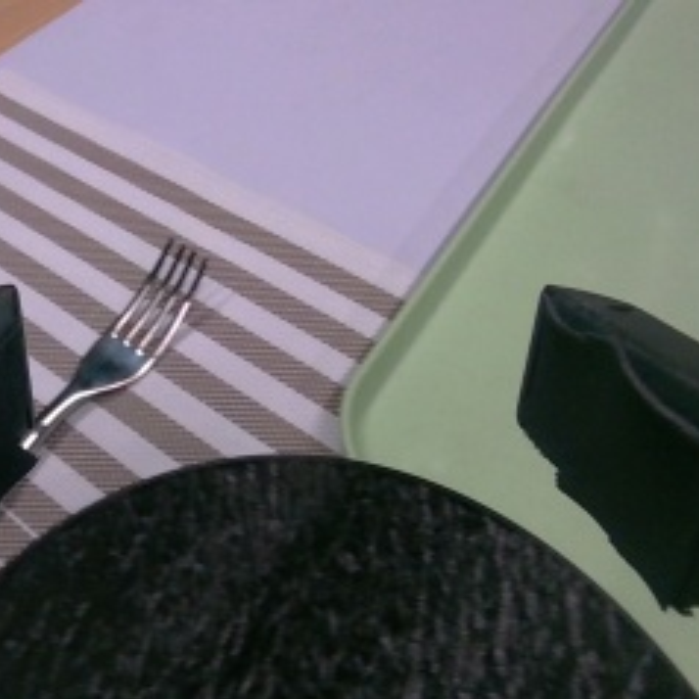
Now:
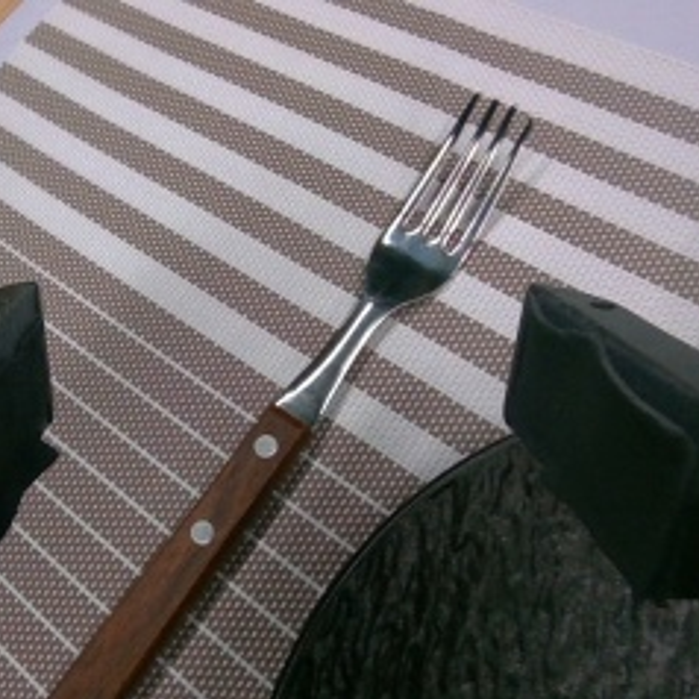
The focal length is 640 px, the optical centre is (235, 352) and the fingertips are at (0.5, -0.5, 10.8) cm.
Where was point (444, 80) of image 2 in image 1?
[158, 224]
